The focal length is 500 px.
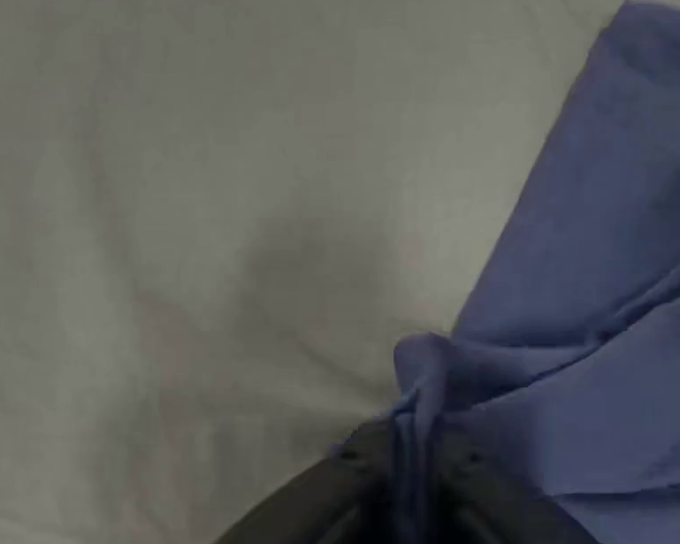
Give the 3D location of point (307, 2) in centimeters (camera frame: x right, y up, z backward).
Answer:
(-2.1, 13.9, -23.6)

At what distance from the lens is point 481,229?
7.20 inches

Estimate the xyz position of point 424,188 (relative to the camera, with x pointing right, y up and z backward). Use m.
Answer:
(0.032, 0.032, -0.188)

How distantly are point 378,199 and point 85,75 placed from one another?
15.0 centimetres

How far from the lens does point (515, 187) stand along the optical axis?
0.629 ft

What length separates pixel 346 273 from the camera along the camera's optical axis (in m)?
0.17

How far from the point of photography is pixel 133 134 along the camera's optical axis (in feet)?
0.63

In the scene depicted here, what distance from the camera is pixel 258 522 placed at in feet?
0.25

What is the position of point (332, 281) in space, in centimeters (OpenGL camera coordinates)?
(-0.3, -0.3, -17.1)

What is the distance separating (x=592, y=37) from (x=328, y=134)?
18.1 centimetres

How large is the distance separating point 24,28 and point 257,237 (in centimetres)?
19.0

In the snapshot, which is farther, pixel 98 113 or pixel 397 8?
pixel 397 8

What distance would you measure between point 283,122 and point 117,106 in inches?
2.96

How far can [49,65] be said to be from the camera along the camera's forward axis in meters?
0.21

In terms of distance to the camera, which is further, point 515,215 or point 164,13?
point 164,13

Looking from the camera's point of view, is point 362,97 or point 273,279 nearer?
point 273,279

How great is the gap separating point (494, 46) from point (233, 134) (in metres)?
0.14

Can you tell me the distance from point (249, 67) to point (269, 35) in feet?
0.08

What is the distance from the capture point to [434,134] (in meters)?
0.20

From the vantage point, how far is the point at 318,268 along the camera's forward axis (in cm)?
17.3

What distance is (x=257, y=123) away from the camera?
0.646ft
